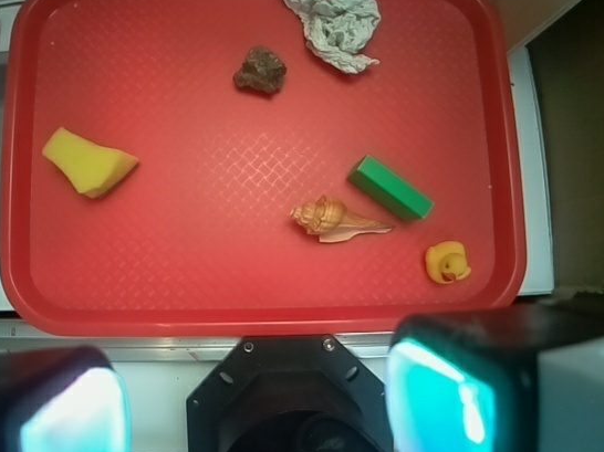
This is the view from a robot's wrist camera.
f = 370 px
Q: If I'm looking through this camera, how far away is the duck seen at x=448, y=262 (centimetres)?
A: 26.8 cm
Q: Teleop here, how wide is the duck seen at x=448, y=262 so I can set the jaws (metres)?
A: 0.030 m
